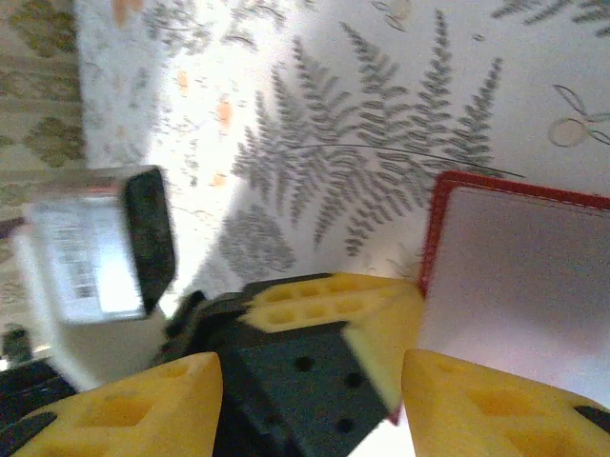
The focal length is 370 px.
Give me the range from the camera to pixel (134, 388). 72 millimeters
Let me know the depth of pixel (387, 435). 169 millimeters
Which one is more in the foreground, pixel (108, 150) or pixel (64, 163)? pixel (108, 150)
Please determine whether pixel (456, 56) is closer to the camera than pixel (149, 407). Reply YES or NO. NO
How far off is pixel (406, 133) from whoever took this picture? 141 millimeters
